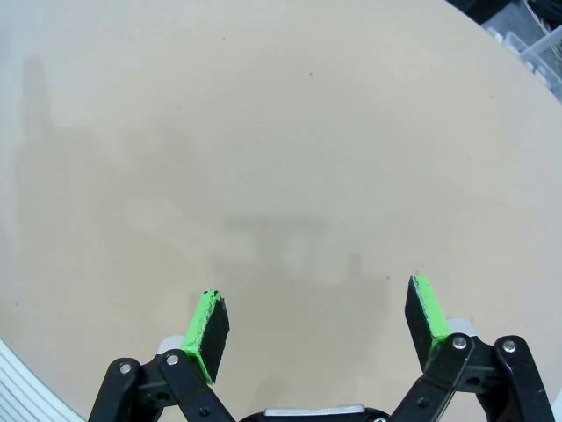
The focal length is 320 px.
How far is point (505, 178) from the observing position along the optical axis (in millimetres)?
287

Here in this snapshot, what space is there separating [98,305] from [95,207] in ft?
0.269

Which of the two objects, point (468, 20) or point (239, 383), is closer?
point (239, 383)

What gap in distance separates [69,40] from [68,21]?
0.036m

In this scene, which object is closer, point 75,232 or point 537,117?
point 75,232

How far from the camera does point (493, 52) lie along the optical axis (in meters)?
0.318

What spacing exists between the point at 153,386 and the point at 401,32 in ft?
1.242

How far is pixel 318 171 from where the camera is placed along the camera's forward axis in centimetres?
26.2

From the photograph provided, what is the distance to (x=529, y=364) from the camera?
0.224 feet

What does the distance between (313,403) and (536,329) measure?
26.4 centimetres

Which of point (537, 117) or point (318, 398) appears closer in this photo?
point (318, 398)

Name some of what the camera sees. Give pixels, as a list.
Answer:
- white rail (26,387)

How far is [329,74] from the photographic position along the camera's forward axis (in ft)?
0.913

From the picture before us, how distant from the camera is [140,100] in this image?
25.4cm

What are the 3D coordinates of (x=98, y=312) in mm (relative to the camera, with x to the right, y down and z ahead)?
(-154, 79, 223)

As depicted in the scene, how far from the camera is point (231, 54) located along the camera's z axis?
0.271m

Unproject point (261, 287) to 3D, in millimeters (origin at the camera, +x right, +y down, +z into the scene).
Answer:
(-19, 55, 242)

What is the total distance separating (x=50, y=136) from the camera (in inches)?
9.42
